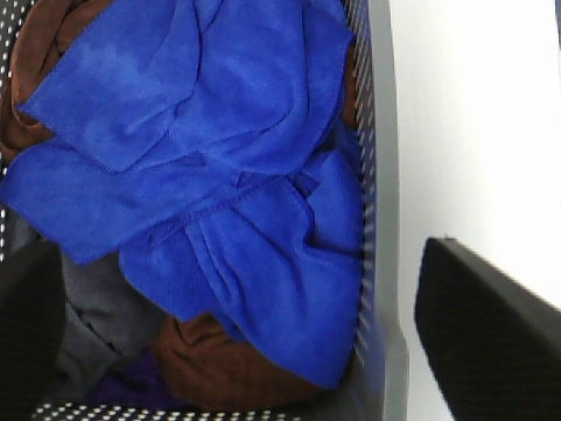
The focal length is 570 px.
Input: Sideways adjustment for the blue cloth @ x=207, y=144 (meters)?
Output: The horizontal offset in the image from the tool tip to the blue cloth @ x=207, y=144 is 0.019 meters to the left.
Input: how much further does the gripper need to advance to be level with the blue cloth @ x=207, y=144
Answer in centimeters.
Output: The fingertips would come level with the blue cloth @ x=207, y=144 after a forward move of 25.9 centimeters.
